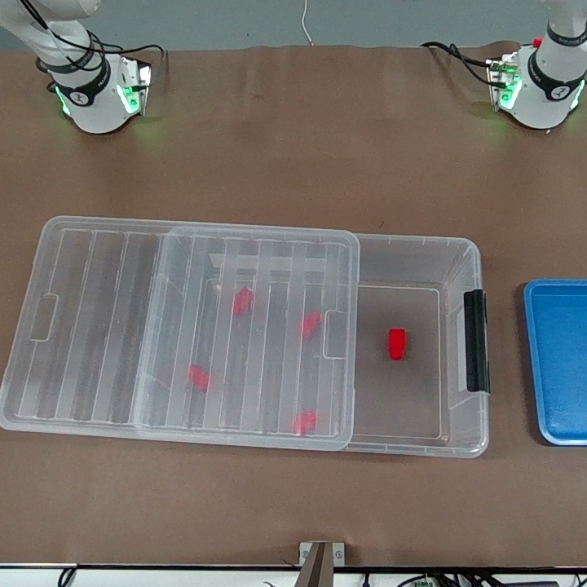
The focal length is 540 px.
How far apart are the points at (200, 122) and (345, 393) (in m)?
0.797
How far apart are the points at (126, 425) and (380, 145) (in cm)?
83.5
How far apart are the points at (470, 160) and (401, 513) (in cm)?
79.4
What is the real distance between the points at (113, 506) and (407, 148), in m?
0.989
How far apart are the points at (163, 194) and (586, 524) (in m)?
1.101
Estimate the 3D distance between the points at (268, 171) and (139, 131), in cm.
34.0
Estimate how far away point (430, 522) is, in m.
0.984
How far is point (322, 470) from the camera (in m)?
1.020
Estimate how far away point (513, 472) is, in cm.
101.2
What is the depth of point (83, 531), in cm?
98.9
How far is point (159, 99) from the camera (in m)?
1.339
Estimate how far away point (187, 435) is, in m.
0.851
